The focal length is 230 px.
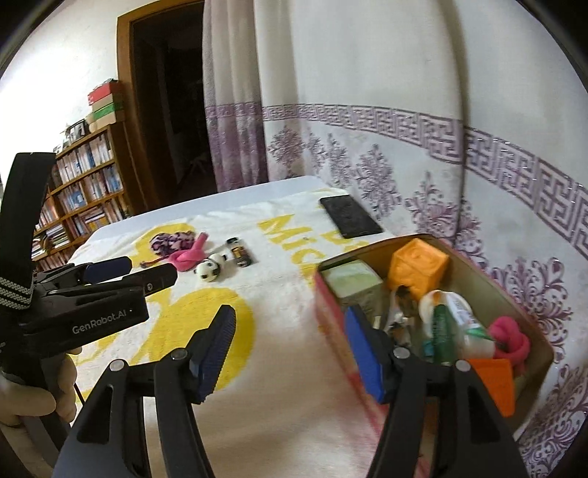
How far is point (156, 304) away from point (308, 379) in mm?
232

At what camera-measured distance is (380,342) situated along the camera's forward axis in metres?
0.084

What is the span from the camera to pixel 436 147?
185 mm

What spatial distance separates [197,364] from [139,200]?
6.086ft

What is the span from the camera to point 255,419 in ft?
0.497

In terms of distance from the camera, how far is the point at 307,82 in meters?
0.470

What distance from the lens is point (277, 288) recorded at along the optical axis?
0.288 metres

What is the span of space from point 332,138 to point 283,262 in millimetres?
317

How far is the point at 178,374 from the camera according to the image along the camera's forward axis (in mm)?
65

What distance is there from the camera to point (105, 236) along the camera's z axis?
1.646ft

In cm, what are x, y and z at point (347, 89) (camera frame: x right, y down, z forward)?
(10.7, -29.9, 32.9)

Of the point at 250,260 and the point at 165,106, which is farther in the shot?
the point at 165,106

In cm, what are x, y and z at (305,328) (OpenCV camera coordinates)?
(1.6, 8.3, 23.2)

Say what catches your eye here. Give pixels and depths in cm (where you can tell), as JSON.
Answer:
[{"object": "pale green block", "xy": [352, 281], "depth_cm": 21.7}, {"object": "orange cube", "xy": [419, 266], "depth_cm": 21.7}, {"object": "white packet", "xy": [462, 316], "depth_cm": 16.2}, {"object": "knotted pink band", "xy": [511, 339]}, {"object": "green tube", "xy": [440, 332], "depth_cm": 15.6}, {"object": "red cardboard box", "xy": [332, 305], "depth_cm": 18.8}]

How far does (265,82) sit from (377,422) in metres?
0.764

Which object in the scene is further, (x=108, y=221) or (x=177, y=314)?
(x=108, y=221)

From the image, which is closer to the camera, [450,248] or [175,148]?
[450,248]

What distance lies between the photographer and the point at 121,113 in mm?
1052
